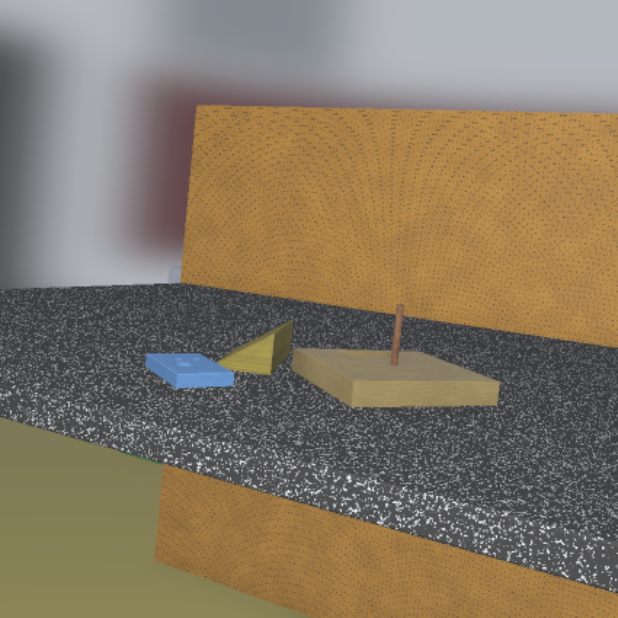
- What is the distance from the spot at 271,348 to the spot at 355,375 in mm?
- 125 mm.
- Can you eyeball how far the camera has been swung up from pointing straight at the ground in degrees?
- 84 deg.
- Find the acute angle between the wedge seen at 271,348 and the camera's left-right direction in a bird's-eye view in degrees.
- 83 deg.
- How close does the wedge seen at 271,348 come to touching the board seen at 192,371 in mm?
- 8 mm.
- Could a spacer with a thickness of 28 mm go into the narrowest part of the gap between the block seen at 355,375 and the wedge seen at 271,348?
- No.
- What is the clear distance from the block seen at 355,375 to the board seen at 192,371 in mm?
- 94 mm.
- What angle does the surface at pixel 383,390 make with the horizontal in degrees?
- 90 deg.
